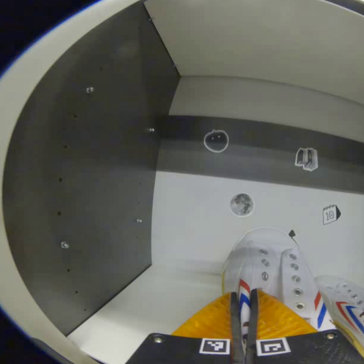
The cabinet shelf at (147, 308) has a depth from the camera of 225 mm.
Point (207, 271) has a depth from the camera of 326 mm.
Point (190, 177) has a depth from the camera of 337 mm.
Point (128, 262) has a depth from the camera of 279 mm.
